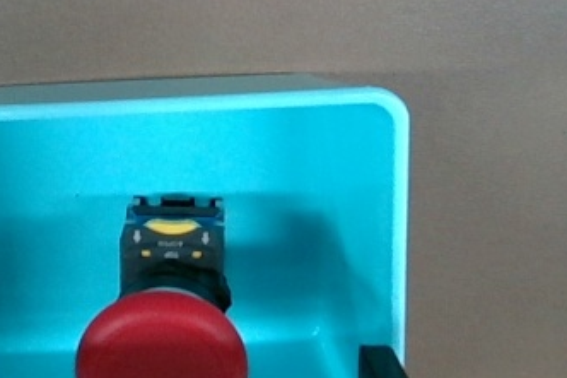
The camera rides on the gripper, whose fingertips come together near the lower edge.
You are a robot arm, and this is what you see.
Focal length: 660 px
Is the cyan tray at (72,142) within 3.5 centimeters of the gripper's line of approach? no
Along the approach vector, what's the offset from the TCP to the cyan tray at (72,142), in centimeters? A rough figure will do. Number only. 5
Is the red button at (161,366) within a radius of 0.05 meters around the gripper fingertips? yes
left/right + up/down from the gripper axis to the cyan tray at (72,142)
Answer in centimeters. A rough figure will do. 3 to the left; 5 up
